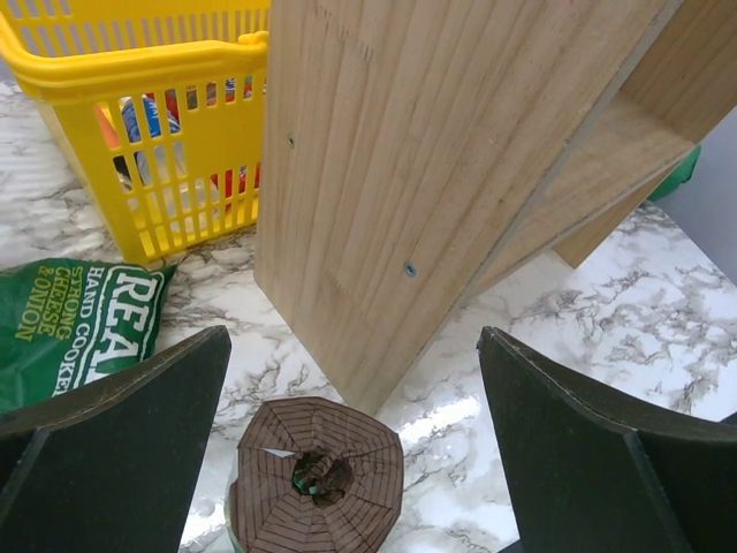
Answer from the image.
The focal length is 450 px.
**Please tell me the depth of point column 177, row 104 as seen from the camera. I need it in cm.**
32.8 cm

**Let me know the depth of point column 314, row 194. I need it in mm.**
320 mm

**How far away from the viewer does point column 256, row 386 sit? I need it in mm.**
420 mm

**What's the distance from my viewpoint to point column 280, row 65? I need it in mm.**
288 mm

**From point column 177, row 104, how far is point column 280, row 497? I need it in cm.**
28.1 cm

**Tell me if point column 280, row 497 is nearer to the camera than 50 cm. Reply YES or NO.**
YES

